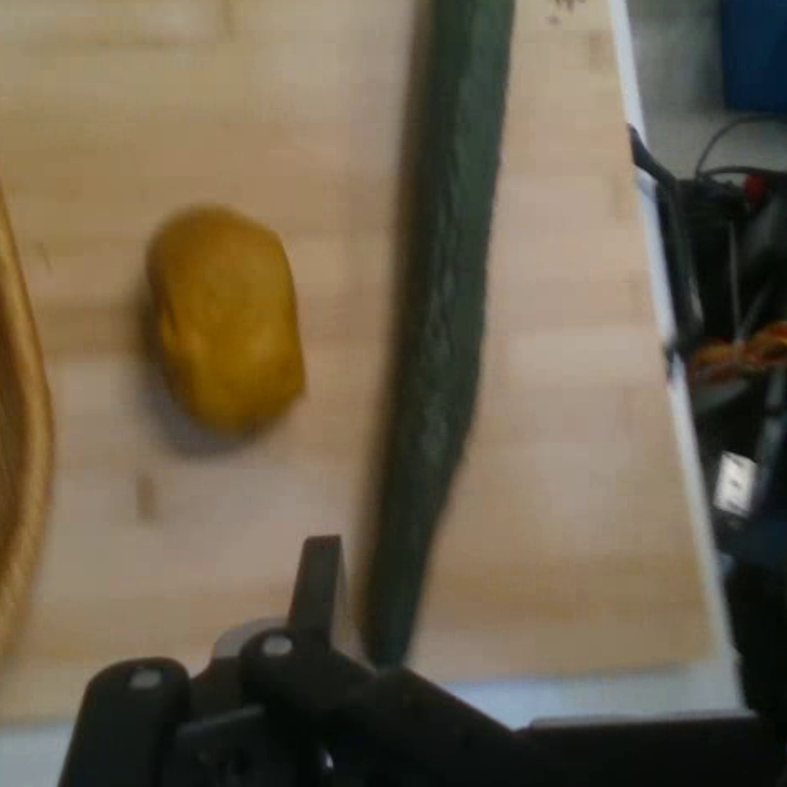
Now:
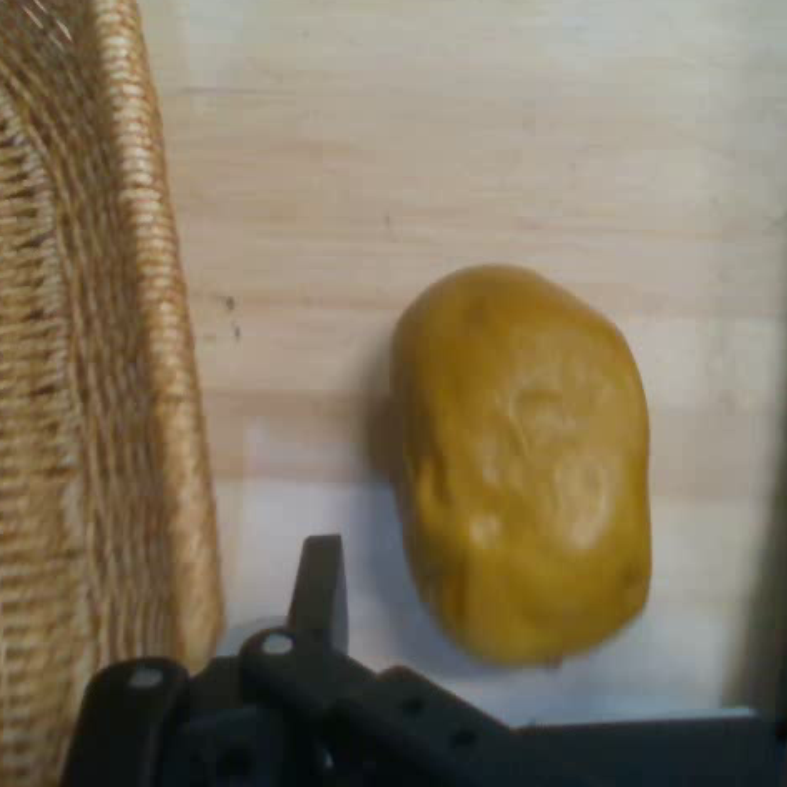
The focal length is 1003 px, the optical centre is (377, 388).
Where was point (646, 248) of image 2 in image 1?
[305, 199]
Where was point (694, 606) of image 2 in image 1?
[345, 404]
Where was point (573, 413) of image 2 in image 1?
[248, 282]
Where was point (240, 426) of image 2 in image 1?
[56, 324]
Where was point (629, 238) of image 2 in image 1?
[295, 193]
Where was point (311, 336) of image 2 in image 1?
[99, 265]
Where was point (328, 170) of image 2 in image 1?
[101, 162]
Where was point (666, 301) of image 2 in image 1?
[319, 230]
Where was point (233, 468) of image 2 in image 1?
[53, 349]
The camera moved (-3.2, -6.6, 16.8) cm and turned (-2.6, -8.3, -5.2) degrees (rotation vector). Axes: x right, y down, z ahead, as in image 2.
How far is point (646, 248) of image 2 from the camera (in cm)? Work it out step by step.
Match in image 1: (305, 199)
Lens distortion: small
Without the rotation = (305, 199) rotated by (2.6, 8.3, 5.2) degrees = (470, 152)
Disparity in x = 470 − 646 = -176 px
Pixels from centre = 470 − 377 = 93 px
Depth = (focal length × move right − pixels from centre × move ahead) / disparity = (1003 × (-3.2) − 93 × 16.8) / (-176) = (-3209.6 − 1562.4) / (-176) = -4772 / (-176) = 27.1 cm
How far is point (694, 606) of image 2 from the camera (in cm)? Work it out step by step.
Match in image 1: (345, 404)
Lens distortion: small
Without the rotation = (345, 404) rotated by (2.6, 8.3, 5.2) degrees = (491, 362)
Disparity in y = 362 − 606 = -244 px
Pixels from centre = 362 − 388 = -26 px
Depth = (focal length × move down − pixels from centre × move ahead) / disparity = (1003 × (-6.6) − (-26) × 16.8) / (-244) = (-6619.8 − (-436.8)) / (-244) = -6183 / (-244) = 25.3 cm
